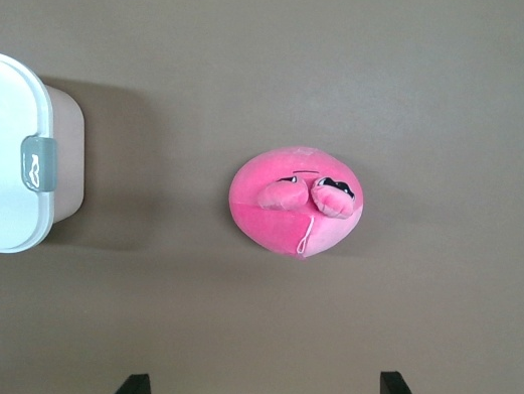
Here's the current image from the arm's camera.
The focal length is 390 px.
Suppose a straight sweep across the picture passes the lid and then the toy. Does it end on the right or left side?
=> right
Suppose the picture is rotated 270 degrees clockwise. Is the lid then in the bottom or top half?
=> bottom
